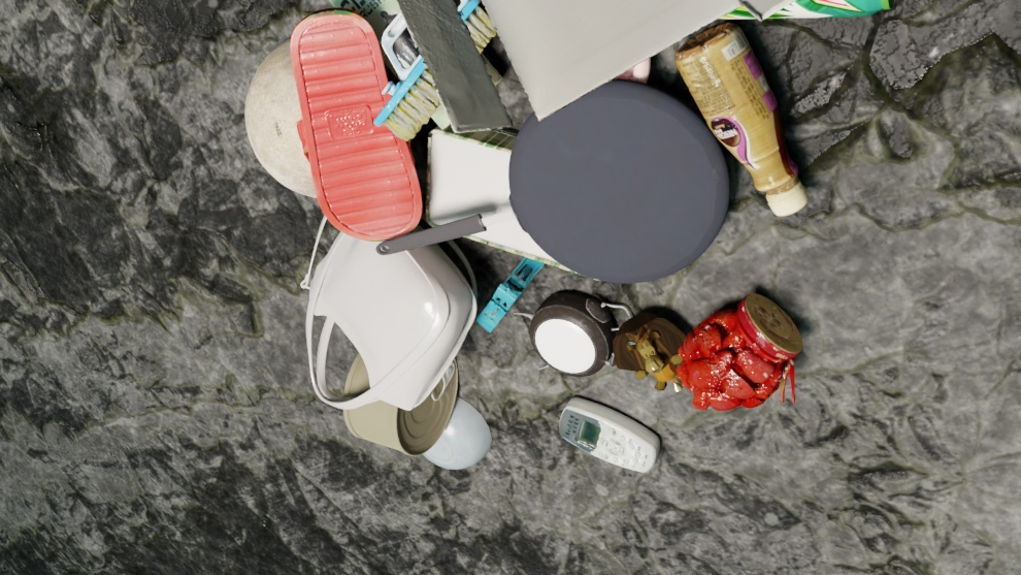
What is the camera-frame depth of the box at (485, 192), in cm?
92.5
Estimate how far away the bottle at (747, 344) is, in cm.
88.9
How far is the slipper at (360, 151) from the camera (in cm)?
88.4
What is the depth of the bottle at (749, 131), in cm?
78.4
